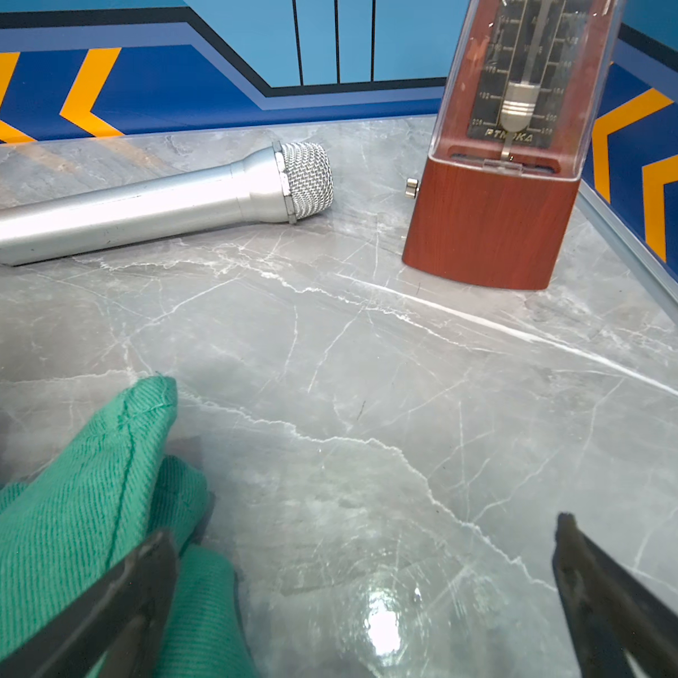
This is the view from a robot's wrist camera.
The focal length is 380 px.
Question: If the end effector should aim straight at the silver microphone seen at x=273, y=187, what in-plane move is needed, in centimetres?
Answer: 6.1 cm to the left; 5.6 cm up

